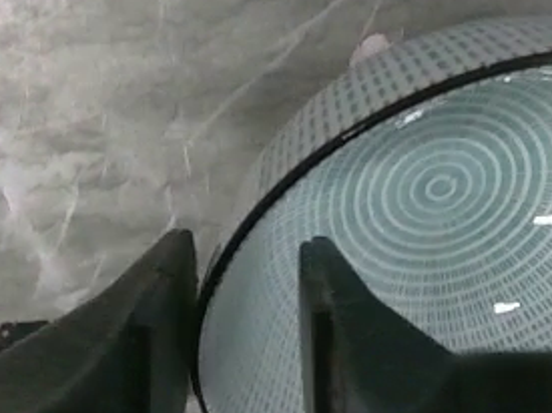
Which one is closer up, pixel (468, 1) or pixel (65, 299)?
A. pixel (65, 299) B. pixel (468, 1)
B.
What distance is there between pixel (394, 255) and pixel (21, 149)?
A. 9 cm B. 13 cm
A.
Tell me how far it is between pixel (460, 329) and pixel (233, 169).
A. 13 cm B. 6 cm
B.
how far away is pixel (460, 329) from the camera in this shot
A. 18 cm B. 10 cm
A.
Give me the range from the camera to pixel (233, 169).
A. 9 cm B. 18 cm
B.
